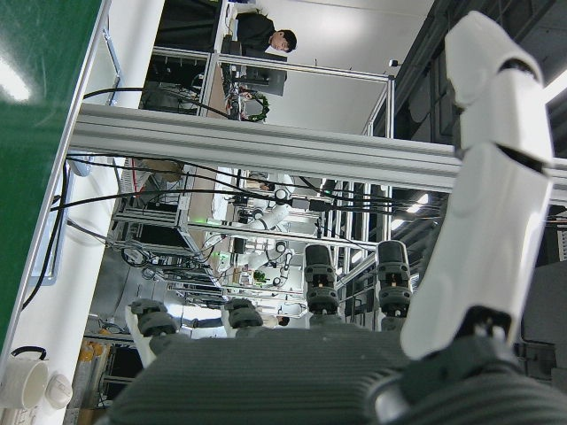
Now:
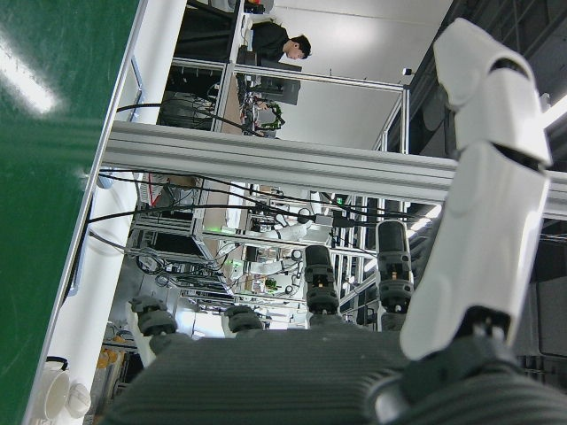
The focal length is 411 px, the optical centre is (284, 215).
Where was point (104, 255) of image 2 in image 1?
[84, 245]
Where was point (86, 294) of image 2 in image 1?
[65, 284]
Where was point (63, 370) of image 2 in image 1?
[41, 360]
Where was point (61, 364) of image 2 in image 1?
[39, 354]
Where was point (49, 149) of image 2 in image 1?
[9, 126]
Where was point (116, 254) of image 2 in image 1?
[97, 244]
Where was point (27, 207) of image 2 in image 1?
out of view
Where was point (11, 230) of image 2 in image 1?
out of view
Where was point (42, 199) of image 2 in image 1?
[2, 177]
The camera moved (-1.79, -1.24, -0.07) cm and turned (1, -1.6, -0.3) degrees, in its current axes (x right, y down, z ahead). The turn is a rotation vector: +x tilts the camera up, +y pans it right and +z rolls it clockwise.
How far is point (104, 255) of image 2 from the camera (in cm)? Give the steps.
Same point in image 1: (84, 245)
Lens distortion: small
With the camera's turn undone = (84, 245) rotated by (-1, 1.6, 0.3) degrees = (98, 251)
Disparity in x = 98 - 104 = -6 px, too small to triangulate
Depth: about 109.3 cm
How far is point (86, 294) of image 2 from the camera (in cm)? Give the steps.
Same point in image 1: (65, 284)
Lens distortion: small
With the camera's turn undone = (65, 284) rotated by (-1, 1.6, 0.3) degrees = (79, 289)
Disparity in x = 79 - 86 = -7 px, too small to triangulate
Depth: about 101.1 cm
